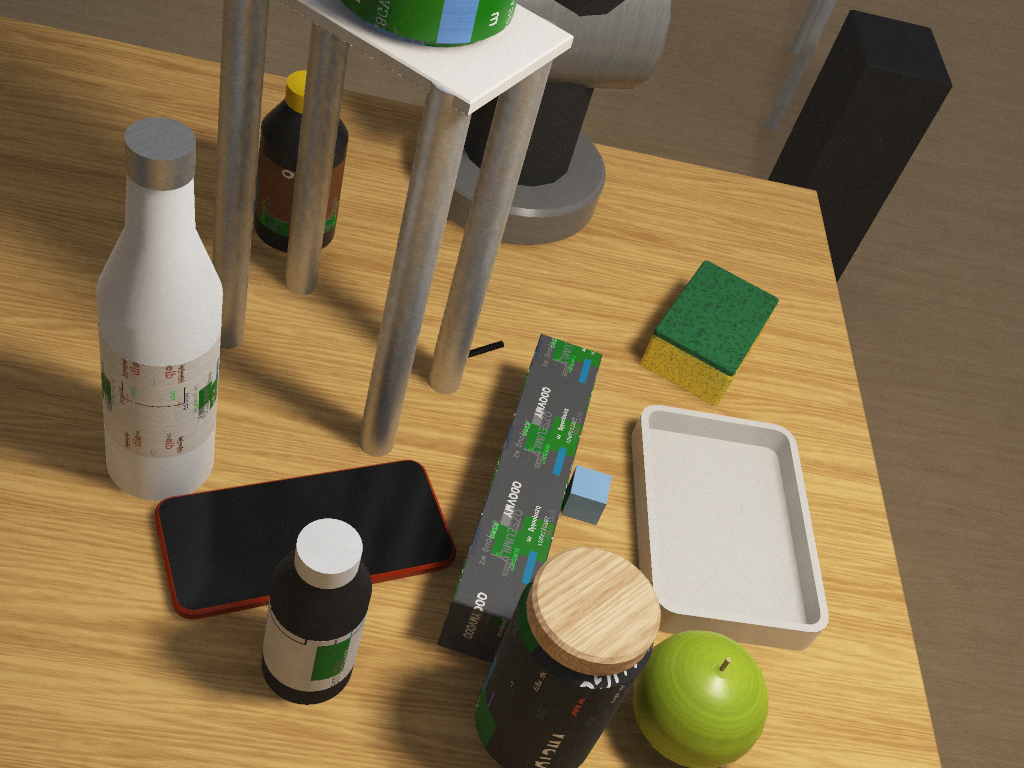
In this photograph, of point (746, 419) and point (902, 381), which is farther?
point (902, 381)

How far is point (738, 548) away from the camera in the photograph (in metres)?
0.72

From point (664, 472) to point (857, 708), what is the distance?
183 mm

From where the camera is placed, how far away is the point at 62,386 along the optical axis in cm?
69.3

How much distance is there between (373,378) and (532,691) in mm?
215

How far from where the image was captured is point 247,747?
0.57m

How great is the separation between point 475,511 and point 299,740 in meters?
0.18

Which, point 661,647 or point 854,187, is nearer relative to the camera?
point 661,647

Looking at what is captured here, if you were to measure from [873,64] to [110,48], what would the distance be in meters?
1.26

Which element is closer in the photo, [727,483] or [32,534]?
[32,534]

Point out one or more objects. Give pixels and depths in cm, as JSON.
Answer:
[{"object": "bottle", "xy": [316, 614], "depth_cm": 53.6}, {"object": "jar", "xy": [567, 659], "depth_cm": 50.9}]

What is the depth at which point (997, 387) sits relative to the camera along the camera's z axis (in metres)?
2.19

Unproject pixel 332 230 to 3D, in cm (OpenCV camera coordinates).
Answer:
(-12.7, -10.9, 82.0)

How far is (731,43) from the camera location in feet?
9.27

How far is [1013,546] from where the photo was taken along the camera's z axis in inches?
75.75

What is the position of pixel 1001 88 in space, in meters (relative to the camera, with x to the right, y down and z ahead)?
(1.257, -0.759, 2.980)

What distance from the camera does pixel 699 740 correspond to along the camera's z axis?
57.8 centimetres

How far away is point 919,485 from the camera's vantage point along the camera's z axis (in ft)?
6.46
